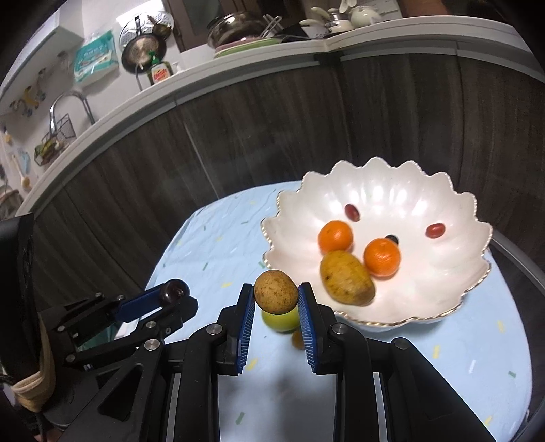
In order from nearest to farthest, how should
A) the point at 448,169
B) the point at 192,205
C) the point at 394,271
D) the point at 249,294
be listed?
1. the point at 249,294
2. the point at 394,271
3. the point at 448,169
4. the point at 192,205

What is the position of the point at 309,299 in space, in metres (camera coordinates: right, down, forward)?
(0.017, 0.033, 0.100)

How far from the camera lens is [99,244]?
47.4cm

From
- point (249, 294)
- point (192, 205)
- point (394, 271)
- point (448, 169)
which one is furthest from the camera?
point (192, 205)

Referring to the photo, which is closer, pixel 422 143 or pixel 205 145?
pixel 422 143

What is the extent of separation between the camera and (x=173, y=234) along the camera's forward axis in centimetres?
56.4

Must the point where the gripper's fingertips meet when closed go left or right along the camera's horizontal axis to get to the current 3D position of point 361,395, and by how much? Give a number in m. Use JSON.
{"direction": "right", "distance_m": 0.023}

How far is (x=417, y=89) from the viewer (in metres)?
0.276

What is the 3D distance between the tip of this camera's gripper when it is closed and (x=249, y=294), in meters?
0.027

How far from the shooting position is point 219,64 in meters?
0.355

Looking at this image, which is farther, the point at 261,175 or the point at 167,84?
the point at 261,175

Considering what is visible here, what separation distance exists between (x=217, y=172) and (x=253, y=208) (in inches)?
7.07

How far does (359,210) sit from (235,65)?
42.9cm

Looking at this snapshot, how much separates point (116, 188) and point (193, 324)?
0.432 m

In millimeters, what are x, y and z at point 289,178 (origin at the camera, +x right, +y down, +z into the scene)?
(40, -163, 606)

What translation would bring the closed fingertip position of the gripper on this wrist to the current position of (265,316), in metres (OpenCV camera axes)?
(-0.012, 0.047, 0.071)

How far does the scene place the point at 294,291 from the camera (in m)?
0.110

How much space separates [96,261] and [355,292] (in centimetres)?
72.9

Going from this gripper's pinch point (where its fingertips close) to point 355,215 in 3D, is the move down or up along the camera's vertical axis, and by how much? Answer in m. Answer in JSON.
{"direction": "up", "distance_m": 0.064}

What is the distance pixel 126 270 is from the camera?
55.5 cm

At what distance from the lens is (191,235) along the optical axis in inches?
16.30

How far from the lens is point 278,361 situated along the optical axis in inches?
7.46

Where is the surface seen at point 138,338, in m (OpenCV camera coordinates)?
(-0.077, 0.059, 0.089)

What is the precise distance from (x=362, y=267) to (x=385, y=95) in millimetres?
431

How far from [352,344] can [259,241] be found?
288 mm

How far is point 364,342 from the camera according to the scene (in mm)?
66

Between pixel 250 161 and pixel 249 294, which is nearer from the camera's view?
pixel 249 294
